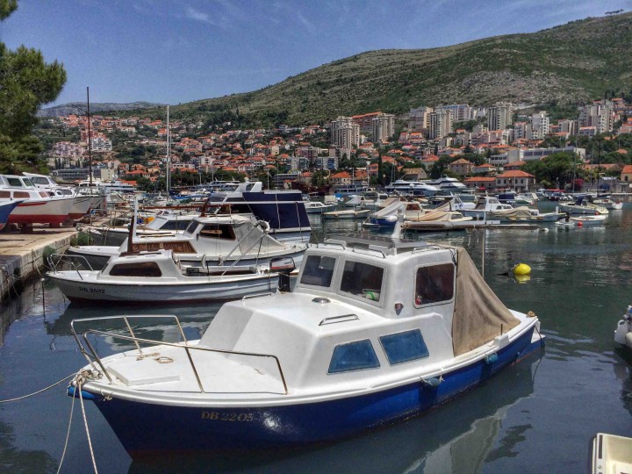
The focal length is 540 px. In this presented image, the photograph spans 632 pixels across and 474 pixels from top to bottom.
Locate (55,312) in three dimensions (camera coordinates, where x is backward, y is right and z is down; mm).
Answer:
(-15438, -7379, 2153)

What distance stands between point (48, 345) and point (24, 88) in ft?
42.7

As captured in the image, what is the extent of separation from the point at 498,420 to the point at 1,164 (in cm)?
3191

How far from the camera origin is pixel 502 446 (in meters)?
7.72

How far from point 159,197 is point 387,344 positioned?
5865 cm

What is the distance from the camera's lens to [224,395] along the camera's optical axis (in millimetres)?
6242

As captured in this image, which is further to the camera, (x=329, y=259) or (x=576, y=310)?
(x=576, y=310)

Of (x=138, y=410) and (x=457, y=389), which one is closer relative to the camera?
(x=138, y=410)

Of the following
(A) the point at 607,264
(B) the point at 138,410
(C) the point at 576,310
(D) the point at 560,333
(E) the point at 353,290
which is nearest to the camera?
(B) the point at 138,410

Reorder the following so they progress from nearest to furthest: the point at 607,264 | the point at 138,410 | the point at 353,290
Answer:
the point at 138,410 < the point at 353,290 < the point at 607,264

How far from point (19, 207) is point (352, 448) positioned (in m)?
25.1

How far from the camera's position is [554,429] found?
8148 millimetres

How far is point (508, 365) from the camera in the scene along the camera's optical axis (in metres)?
9.91

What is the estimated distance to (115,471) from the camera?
6.66 m

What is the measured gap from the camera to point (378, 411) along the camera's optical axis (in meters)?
7.20

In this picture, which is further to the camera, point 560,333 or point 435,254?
point 560,333

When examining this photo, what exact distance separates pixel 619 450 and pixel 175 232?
18.6 m

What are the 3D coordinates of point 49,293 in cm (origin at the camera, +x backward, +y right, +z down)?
(-1805, -883, 188)

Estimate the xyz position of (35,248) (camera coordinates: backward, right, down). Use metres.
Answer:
(-20.64, -10.63, 0.45)

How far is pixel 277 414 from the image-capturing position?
20.9ft

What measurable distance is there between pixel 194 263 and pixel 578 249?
22.2 metres

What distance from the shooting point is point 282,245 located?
65.6 ft

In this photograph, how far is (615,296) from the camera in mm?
17578
